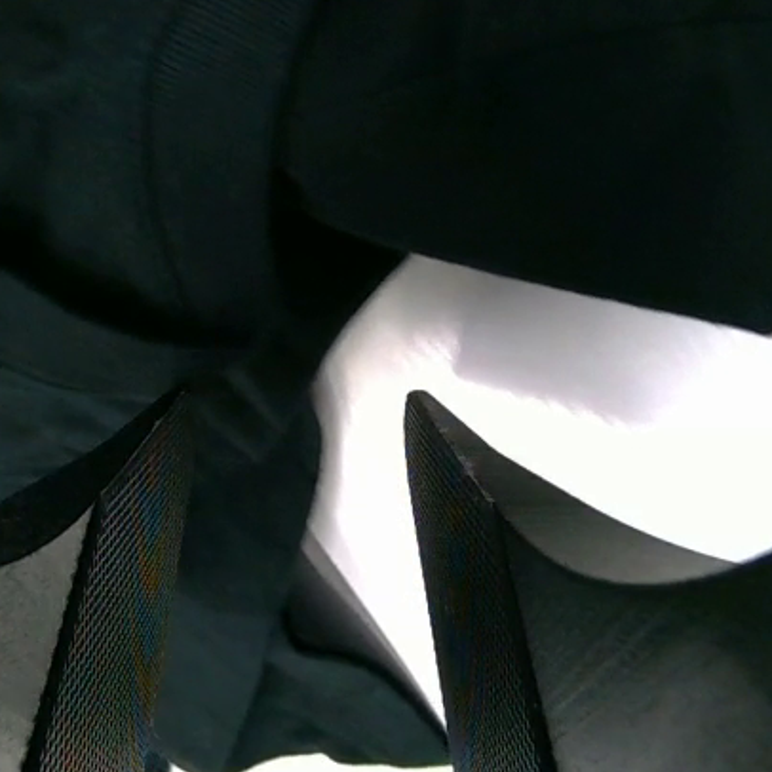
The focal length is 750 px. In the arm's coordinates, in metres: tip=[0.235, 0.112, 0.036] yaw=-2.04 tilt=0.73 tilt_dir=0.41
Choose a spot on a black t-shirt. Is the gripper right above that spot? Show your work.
Black t-shirt: at (78, 151)
Going straight down, the gripper lands at: (360, 362)
Gap right in the picture: about -0.020 m
Gap up in the picture: about 0.054 m
Picture right, in the arm's axes = (cos(yaw), sin(yaw)) = (cos(-2.04), sin(-2.04)) = (-0.452, -0.892)
Picture up, in the arm's axes = (-sin(yaw), cos(yaw)) = (0.892, -0.452)
Move = gap right * picture right + gap up * picture up = -0.020 * (-0.452, -0.892) + 0.054 * (0.892, -0.452) = (0.057, -0.007) m
New position = tip + move = (0.235, 0.112) + (0.057, -0.007) = (0.292, 0.105) m
Distance to move = sqrt(0.057^2 + (-0.007)^2) = 0.057 m
Lined up (within 0.02 m)? 0.057 >= 0.02, so no
